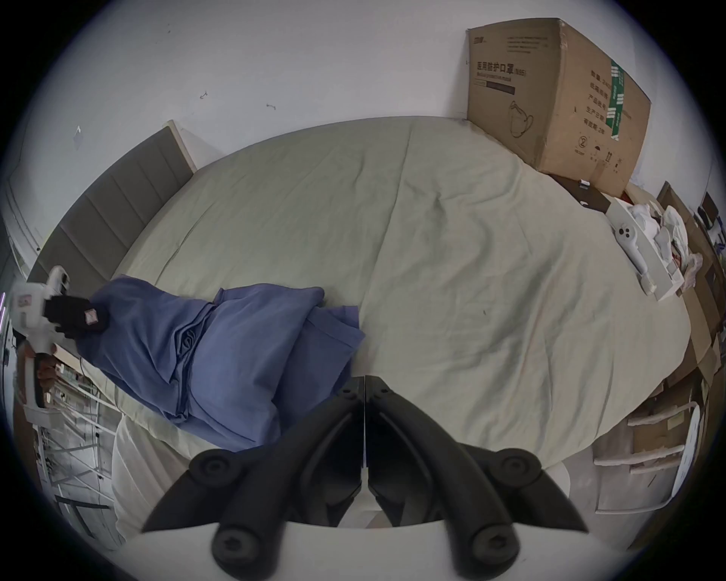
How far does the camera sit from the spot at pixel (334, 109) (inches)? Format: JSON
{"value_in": 29.6}
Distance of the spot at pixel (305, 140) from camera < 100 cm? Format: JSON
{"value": true}
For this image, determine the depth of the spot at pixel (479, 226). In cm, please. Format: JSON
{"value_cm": 28.5}
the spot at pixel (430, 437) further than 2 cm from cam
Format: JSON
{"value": true}
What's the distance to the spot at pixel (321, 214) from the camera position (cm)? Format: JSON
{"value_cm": 34.3}
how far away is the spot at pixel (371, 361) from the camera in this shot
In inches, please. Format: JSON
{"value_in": 7.9}
